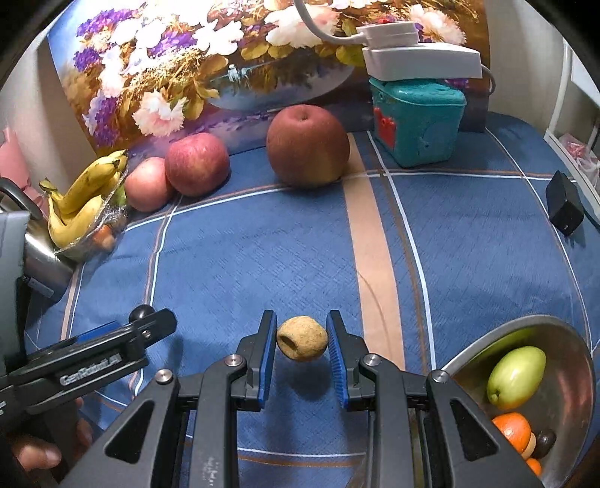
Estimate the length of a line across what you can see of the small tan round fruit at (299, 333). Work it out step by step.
Actual size ~ 2.4 cm
Edge pixels: (292, 317), (311, 360)
Size in pixels = sqrt((311 - 292)**2 + (360 - 317)**2) = 47 px
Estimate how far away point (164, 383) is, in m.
0.060
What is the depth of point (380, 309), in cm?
14.2
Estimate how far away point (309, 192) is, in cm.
20.6
